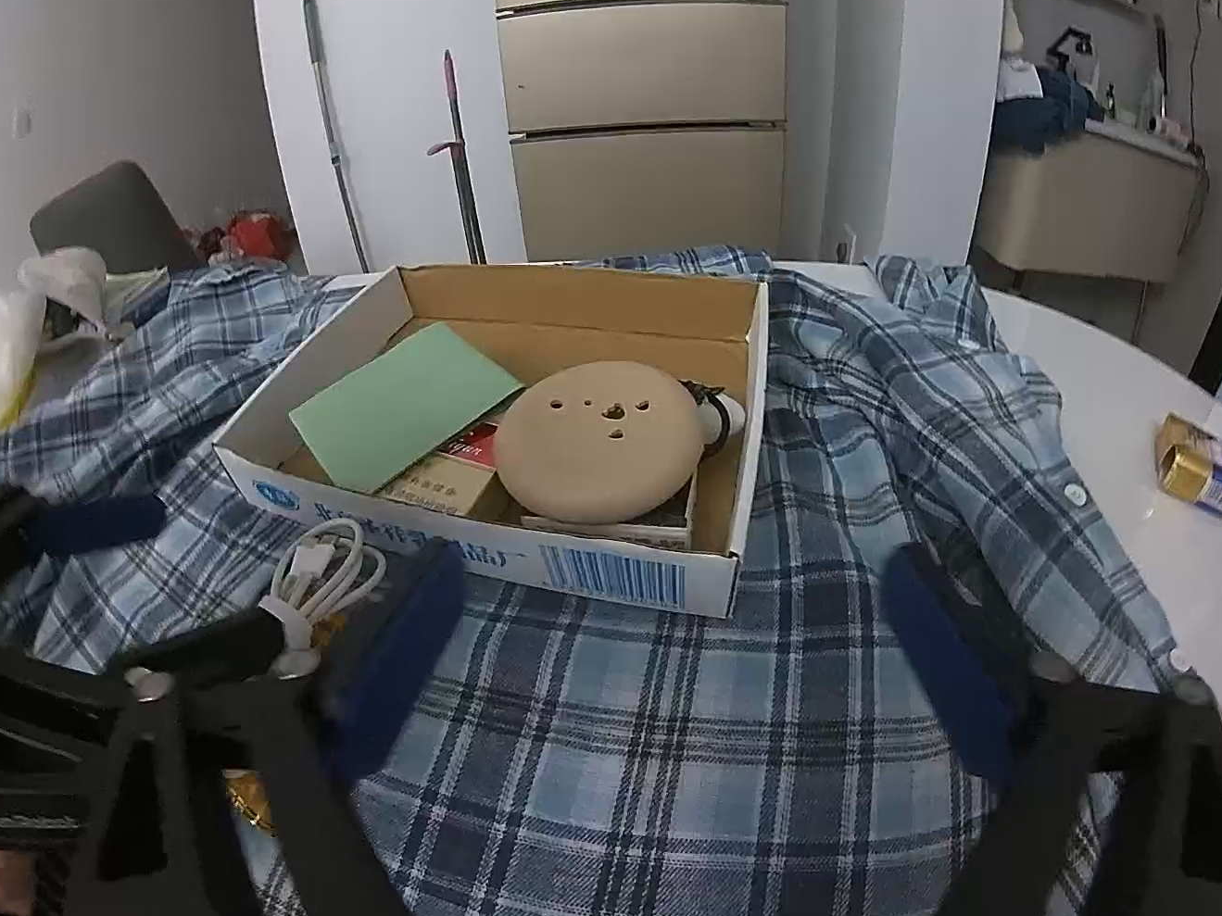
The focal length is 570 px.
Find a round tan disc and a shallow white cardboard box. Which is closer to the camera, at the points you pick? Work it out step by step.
Round tan disc: at (601, 442), depth: about 21.3 cm
Shallow white cardboard box: at (622, 571), depth: about 18.3 cm
Compare the depths: 18.3 < 21.3
Closer: shallow white cardboard box
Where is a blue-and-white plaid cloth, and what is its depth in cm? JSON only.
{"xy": [606, 784], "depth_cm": 14.4}
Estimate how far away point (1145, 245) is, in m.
1.139
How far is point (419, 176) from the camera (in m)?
1.505
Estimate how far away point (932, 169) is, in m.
1.097
